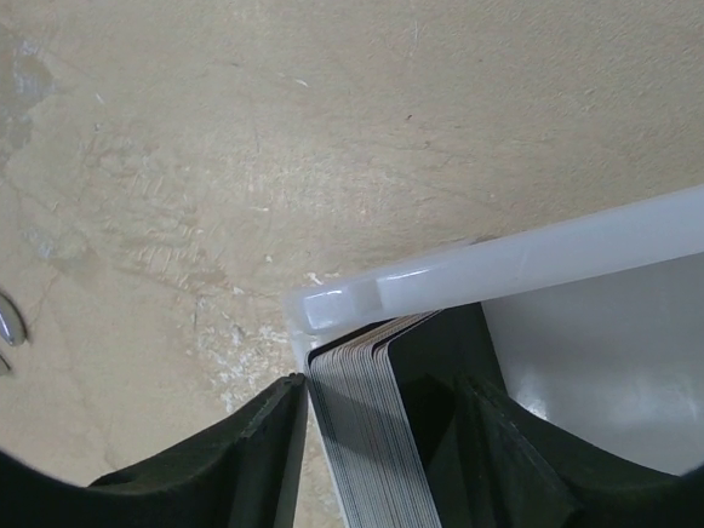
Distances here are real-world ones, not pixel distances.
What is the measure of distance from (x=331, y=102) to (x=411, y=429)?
121 millimetres

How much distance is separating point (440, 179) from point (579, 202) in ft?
0.151

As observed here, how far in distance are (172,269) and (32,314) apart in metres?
0.101

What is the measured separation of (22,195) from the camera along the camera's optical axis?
0.893 ft

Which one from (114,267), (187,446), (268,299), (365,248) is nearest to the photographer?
(187,446)

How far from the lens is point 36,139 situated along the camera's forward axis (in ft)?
0.860

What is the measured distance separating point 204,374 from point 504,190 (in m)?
0.152

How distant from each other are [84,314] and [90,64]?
0.382ft

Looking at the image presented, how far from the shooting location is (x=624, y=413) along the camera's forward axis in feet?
0.531

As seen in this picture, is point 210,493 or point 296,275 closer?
point 210,493

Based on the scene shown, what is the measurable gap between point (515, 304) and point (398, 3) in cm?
10.9

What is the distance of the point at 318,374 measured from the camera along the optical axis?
0.140m

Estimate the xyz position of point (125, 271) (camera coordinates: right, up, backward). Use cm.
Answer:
(-10.4, -0.4, -24.9)

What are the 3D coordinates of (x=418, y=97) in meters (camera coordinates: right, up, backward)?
(0.023, 0.057, -0.178)

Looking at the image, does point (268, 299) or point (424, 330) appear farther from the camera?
point (268, 299)

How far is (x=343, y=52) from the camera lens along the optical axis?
18.8 centimetres

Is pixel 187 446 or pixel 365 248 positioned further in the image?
pixel 365 248

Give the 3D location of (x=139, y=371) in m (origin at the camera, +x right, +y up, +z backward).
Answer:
(-0.099, -0.051, -0.254)

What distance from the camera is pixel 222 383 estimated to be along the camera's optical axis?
0.766ft

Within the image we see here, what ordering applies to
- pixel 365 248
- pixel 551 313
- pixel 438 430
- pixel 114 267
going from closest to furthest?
pixel 438 430, pixel 551 313, pixel 365 248, pixel 114 267

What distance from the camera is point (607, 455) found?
0.252 feet

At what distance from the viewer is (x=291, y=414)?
12.2cm

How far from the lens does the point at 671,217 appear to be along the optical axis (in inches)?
5.73
